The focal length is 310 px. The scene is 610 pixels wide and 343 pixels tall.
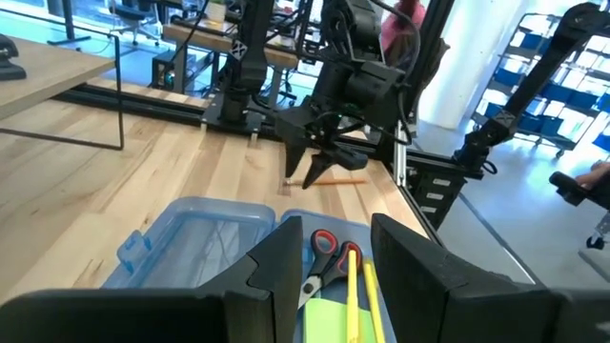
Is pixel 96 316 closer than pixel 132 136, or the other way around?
pixel 96 316

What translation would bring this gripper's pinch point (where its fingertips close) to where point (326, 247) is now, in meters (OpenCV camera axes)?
(0.014, 0.075, 0.292)

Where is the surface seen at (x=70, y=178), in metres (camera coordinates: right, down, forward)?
(-0.324, 0.005, 0.416)

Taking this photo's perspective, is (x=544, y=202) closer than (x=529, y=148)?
Yes

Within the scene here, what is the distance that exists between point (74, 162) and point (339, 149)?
0.389 m

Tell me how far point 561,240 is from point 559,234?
11.8 cm

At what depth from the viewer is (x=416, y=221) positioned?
54.6 centimetres

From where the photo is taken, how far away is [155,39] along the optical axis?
11.468 feet

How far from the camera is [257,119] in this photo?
0.706 m

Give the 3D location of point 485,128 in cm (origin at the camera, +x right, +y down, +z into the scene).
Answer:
(43.2, -11.3, 74.6)

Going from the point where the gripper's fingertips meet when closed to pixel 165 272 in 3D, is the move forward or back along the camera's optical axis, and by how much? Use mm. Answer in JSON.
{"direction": "forward", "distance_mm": 217}

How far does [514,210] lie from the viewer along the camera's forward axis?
9.288 feet

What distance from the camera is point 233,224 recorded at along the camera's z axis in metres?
0.417

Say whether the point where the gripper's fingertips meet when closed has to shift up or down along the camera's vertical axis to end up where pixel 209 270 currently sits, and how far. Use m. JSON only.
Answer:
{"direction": "down", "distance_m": 0.087}

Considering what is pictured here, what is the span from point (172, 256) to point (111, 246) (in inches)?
2.58

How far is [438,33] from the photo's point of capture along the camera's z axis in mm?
618

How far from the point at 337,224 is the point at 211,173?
0.765 ft

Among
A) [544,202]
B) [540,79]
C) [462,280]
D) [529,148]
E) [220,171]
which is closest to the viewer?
[462,280]

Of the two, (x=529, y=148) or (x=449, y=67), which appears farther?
(x=529, y=148)

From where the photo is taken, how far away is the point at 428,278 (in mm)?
66

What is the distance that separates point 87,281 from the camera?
29.6 cm

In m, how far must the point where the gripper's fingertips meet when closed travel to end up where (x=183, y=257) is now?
0.293

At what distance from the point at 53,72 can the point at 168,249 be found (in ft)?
0.773

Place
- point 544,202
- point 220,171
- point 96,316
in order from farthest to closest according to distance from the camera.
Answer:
point 544,202, point 220,171, point 96,316

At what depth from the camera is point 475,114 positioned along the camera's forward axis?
4.201m

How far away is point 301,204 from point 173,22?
167.7cm

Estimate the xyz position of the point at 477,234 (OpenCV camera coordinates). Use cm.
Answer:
(127.2, 45.1, 229.6)
